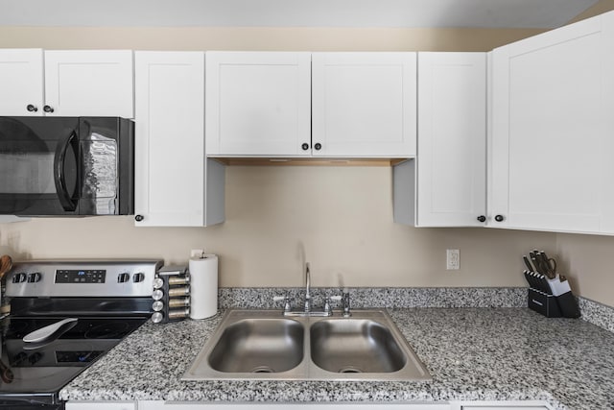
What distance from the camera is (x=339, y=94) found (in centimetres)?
149

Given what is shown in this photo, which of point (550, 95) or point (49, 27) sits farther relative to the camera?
point (49, 27)

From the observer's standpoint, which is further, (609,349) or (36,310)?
(36,310)

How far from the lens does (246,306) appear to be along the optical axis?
177 centimetres

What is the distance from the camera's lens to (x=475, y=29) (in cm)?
179

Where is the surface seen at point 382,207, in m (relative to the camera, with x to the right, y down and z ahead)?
(0.43, 0.02, 1.81)

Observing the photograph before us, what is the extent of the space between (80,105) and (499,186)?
2004mm

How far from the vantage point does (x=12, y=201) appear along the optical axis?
133 centimetres

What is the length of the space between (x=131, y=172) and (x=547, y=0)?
7.11 feet

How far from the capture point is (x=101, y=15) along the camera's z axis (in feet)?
5.51

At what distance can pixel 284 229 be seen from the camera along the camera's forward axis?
1.81 meters

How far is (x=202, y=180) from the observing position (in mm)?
1505

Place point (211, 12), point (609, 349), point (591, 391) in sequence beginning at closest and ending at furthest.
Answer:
point (591, 391) < point (609, 349) < point (211, 12)

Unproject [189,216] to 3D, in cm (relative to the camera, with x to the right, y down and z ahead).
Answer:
(-56, 5, 150)

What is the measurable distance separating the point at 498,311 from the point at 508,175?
0.78 metres

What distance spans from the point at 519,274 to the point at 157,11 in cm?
244

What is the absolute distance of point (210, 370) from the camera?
1.16 meters

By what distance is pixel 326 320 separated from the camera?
1.63 meters

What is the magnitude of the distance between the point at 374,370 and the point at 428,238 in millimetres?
770

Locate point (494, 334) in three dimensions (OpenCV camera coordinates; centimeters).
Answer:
(85, 58, 142)

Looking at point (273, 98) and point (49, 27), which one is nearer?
point (273, 98)

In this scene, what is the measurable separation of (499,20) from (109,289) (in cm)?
254

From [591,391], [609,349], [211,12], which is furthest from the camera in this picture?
[211,12]
